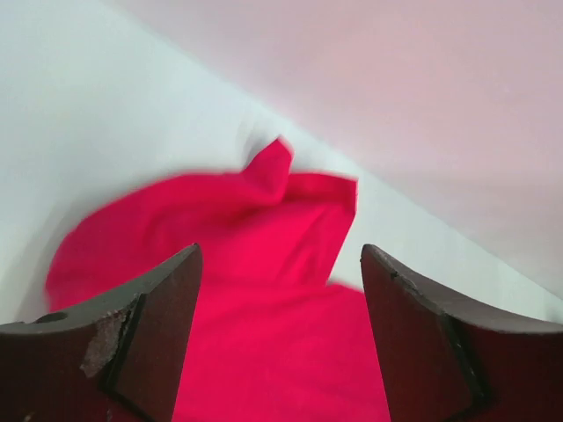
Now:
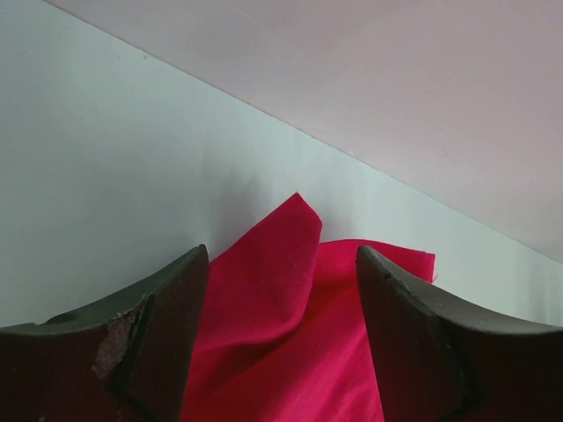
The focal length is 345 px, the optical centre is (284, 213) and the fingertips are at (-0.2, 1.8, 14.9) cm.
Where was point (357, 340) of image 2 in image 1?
[315, 217]
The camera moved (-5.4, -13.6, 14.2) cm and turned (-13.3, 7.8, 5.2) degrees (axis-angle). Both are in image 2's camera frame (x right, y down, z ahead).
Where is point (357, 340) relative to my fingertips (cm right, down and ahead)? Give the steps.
Match in image 1: (315, 217)
Lens distortion: small
With the camera's turn undone = (315, 217) rotated by (13.3, -7.8, -5.2) degrees = (265, 135)
Shift in y = 135 − 340 = -205 px
Pixels from centre = 135 − 213 = -78 px
Depth = (focal length × move down − pixels from centre × move ahead) ÷ shift = (345 × (-13.6) − (-78) × 14.2) ÷ (-205) = (-4692 − (-1107.6)) ÷ (-205) = -3584.4 ÷ (-205) = 17.5 cm
Right of the camera = (x − centre x) × depth ÷ focal length = (357 − 284) × 17.5 ÷ 345 = 3.7 cm
Down from the camera = (y − centre y) × depth ÷ focal length = (340 − 213) × 17.5 ÷ 345 = 6.4 cm
Offset = (right, down, depth) − fingertips = (3.7, 6.4, 17.5) − (-0.2, 1.8, 14.9) = (3.9, 4.6, 2.6) cm
Between the fingers? no
